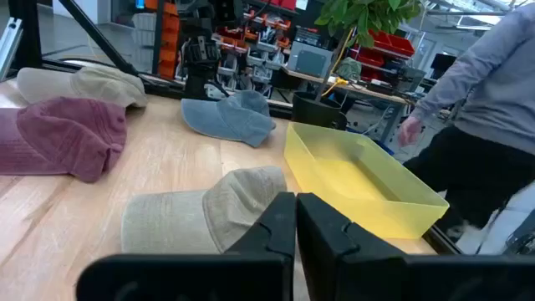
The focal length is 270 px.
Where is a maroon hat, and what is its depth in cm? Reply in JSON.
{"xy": [63, 134], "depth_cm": 32.9}
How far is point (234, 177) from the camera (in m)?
0.317
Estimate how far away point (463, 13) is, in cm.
452.2
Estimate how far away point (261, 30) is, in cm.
230.4
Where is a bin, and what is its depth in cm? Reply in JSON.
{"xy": [344, 170], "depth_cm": 56.0}
